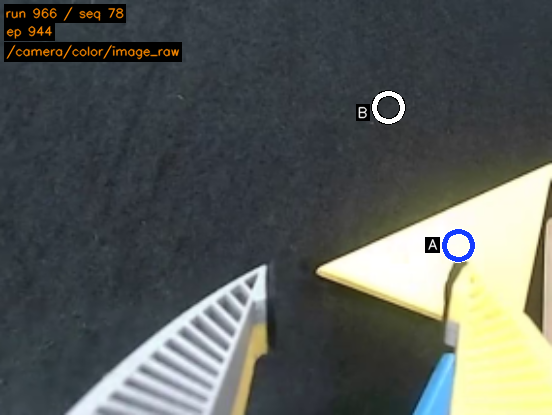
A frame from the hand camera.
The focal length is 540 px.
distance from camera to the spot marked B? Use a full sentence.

Measured from the camera, the spot marked B is 0.189 metres away.

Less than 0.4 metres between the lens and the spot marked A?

Yes.

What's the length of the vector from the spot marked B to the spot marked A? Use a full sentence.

The spot marked A lies at a distance from the spot marked B of about 0.055 metres.

